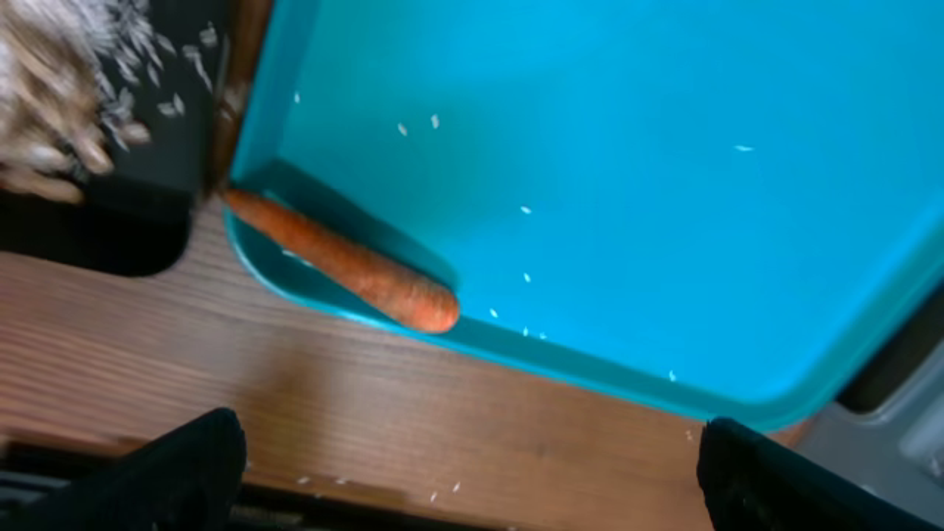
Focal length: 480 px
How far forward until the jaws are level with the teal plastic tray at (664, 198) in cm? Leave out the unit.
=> 18.3
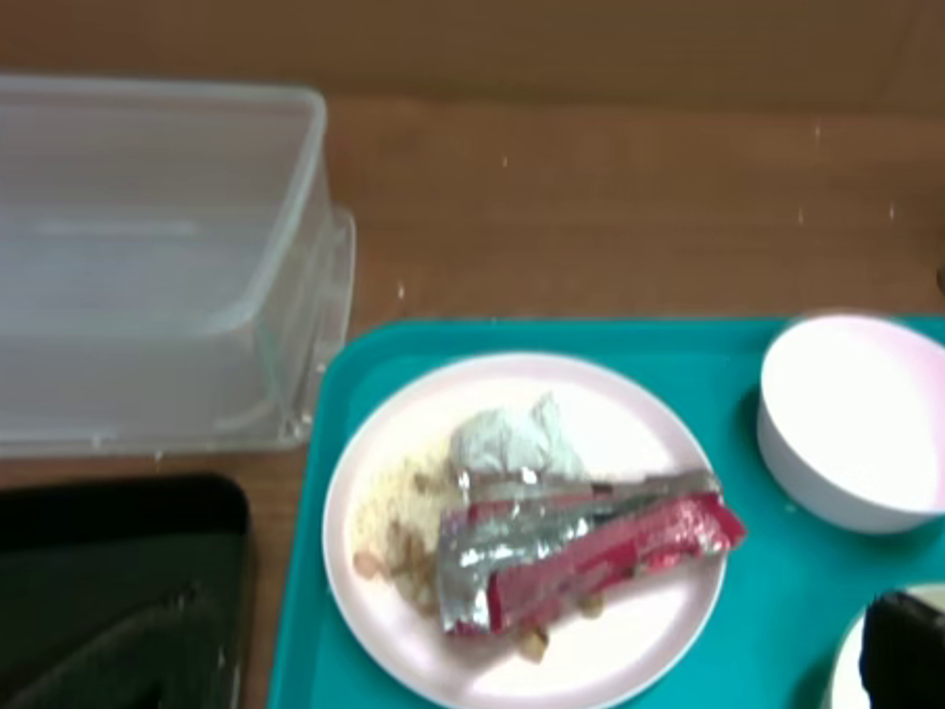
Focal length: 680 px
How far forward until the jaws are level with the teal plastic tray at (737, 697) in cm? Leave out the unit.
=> 12.7
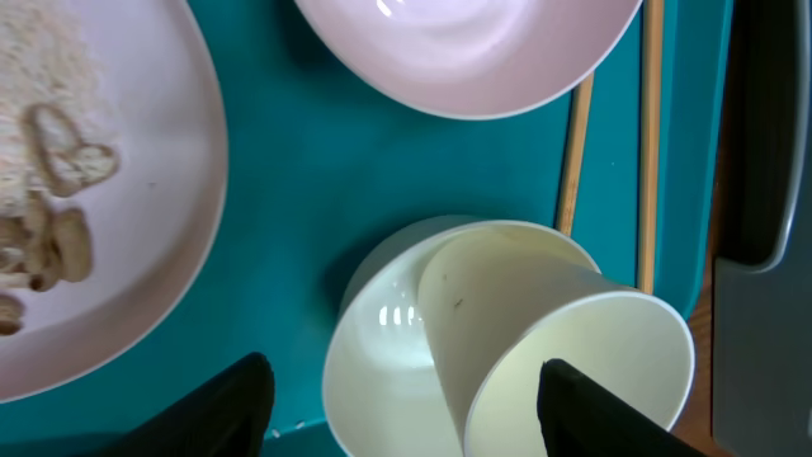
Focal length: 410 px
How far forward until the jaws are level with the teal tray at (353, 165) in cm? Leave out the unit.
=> 9.3
